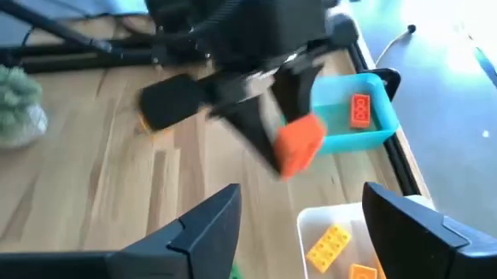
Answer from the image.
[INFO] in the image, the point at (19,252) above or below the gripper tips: Below.
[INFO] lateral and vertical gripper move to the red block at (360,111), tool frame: 14 cm right and 6 cm down.
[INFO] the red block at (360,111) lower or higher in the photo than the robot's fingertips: Higher.
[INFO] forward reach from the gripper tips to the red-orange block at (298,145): 12 cm.
